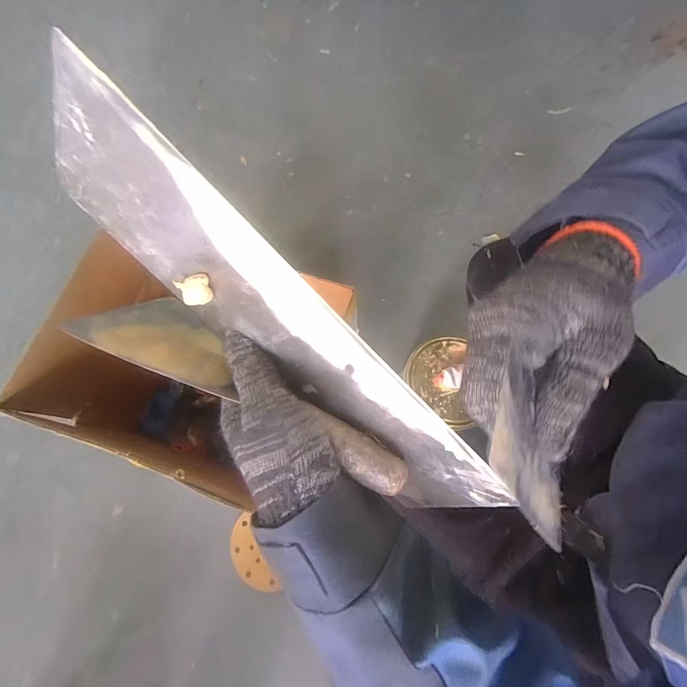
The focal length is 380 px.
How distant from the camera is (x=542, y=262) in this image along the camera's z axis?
218mm

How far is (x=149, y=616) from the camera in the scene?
636 mm

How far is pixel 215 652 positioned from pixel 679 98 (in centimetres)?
166.5

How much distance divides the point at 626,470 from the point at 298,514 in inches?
9.65

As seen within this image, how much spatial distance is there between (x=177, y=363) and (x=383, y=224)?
2.527ft

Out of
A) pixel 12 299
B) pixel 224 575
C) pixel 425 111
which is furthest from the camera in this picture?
pixel 425 111

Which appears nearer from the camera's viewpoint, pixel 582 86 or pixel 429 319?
pixel 429 319

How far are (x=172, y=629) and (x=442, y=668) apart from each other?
63.3cm

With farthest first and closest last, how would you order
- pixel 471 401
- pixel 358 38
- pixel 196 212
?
1. pixel 358 38
2. pixel 471 401
3. pixel 196 212

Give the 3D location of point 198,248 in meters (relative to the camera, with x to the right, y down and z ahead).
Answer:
(-0.078, -0.051, 0.204)

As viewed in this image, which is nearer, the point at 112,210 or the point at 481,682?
the point at 481,682

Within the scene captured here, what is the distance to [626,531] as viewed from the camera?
0.817 feet

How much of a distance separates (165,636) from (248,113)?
3.780ft

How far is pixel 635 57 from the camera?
1.08 meters

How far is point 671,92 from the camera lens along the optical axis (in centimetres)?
102.3

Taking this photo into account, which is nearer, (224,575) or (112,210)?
(112,210)

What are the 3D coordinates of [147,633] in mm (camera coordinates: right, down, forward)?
(-323, 478, 627)

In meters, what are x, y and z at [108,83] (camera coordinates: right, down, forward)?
(-0.100, -0.111, 0.162)

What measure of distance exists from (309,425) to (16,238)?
40.16 inches

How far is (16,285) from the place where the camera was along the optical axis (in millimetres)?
843

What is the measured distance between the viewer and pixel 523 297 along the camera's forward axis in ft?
0.65

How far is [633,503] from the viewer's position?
0.847ft

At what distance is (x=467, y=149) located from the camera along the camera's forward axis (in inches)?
38.44
